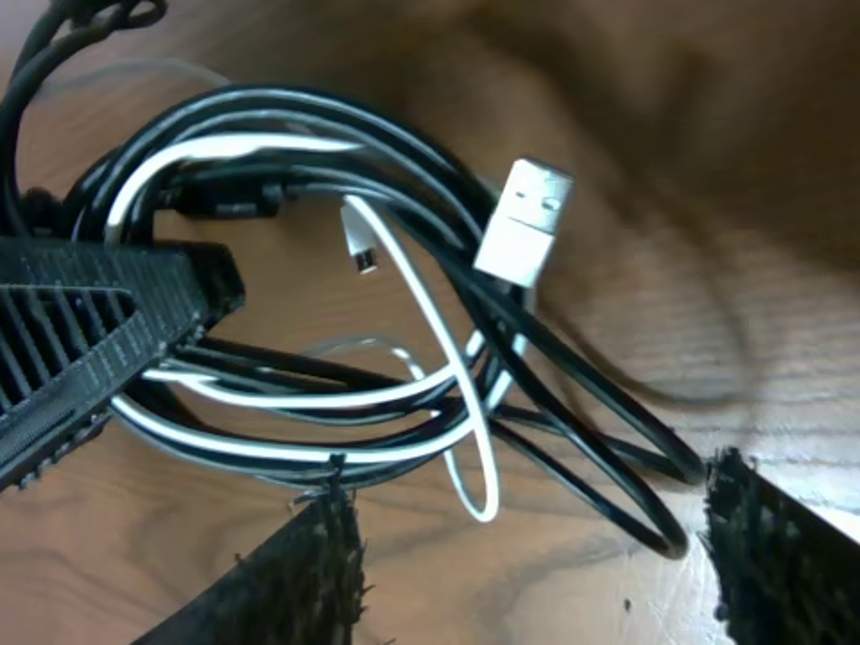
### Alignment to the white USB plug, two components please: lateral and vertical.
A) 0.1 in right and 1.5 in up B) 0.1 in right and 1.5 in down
A

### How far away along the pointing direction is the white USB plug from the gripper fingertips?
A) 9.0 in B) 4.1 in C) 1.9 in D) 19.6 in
C

